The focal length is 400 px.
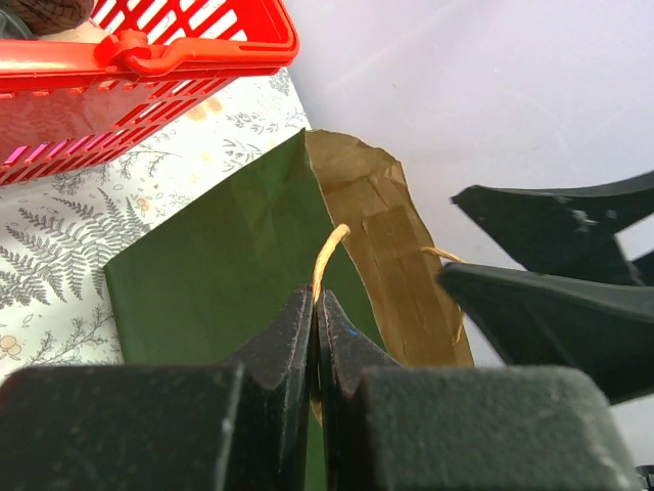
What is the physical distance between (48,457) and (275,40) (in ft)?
1.004

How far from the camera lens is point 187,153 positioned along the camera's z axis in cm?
49.1

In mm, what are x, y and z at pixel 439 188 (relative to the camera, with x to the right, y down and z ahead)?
(199, -100, 660)

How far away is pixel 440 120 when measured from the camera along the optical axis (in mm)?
630

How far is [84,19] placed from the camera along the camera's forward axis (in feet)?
0.945

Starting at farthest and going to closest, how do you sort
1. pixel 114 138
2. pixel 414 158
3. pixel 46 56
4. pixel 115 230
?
1. pixel 414 158
2. pixel 115 230
3. pixel 114 138
4. pixel 46 56

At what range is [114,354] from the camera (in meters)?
0.363

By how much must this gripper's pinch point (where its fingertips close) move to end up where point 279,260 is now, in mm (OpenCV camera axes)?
(-21, -12, 79)

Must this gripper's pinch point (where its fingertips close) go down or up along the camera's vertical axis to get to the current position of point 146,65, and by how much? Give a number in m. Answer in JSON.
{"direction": "up", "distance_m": 0.102}

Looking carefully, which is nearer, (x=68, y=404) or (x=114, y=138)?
(x=68, y=404)

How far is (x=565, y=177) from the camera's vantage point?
0.559 meters

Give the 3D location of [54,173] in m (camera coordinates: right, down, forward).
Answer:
(-0.236, -0.068, 0.354)

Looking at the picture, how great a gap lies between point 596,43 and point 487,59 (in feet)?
0.425

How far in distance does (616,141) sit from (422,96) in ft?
0.897

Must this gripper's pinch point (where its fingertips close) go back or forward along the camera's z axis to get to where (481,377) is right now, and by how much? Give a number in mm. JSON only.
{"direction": "back", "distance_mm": 116}

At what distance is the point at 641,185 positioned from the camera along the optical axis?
0.704 feet

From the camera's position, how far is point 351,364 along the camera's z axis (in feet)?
0.259

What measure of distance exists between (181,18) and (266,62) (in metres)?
0.110

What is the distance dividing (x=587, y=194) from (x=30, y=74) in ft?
0.897

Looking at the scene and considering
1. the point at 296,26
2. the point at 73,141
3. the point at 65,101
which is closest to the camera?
the point at 65,101

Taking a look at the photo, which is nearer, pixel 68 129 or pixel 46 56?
pixel 46 56

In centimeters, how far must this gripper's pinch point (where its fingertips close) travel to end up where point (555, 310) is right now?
9.8

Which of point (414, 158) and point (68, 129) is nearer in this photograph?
point (68, 129)

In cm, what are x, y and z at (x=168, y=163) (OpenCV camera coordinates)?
(-17.6, -10.0, 46.6)

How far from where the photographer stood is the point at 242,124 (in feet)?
1.905

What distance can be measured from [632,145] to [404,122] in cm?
31.3

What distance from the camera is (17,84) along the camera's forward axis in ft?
0.511
